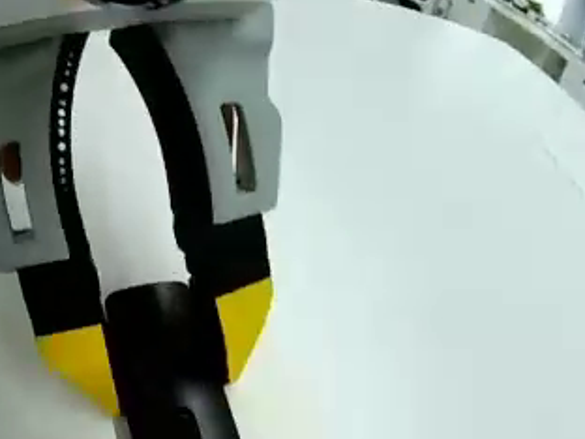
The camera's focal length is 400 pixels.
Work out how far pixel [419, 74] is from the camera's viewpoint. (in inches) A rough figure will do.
approximately 18 inches

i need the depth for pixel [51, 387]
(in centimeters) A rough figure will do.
approximately 12 centimeters

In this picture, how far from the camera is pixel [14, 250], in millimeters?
approximately 90 millimeters

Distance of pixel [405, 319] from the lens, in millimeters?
approximately 197 millimeters

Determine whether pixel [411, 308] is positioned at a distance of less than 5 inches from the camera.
no

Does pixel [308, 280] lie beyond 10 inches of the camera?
no

